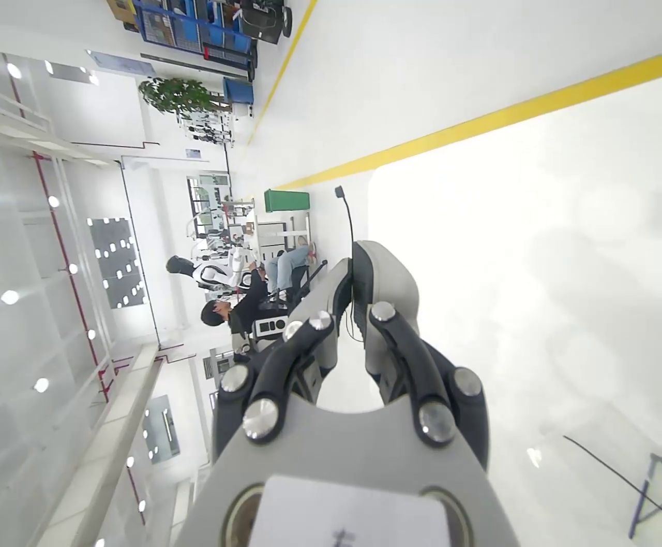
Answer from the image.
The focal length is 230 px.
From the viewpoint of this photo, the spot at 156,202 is 5.49m away.
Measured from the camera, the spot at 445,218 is 0.35m away.
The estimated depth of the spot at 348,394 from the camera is 2.30m.
